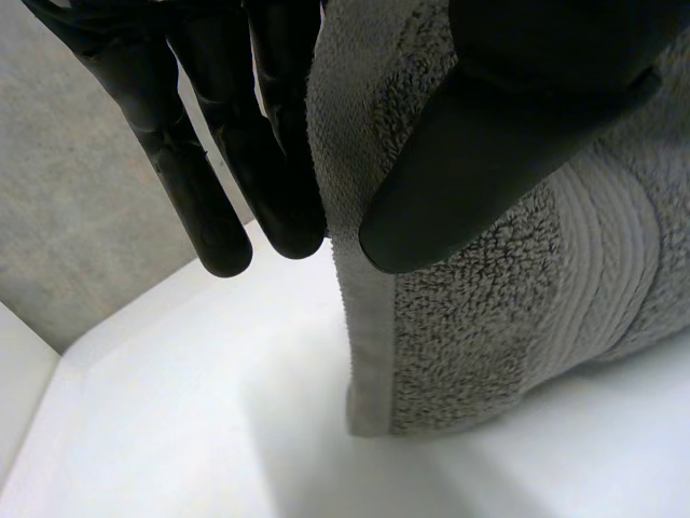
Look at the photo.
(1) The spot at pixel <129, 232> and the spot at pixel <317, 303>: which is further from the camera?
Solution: The spot at pixel <129, 232>.
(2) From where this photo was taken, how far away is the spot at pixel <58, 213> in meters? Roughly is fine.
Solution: 0.59 metres.
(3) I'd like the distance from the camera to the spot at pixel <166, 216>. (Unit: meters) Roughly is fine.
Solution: 0.64 metres.
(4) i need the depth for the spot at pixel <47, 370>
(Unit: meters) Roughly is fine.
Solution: 0.54 metres.
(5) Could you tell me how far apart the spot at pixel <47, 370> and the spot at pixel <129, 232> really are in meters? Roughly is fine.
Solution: 0.21 metres.
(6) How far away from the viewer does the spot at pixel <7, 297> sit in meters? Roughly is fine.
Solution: 0.59 metres.
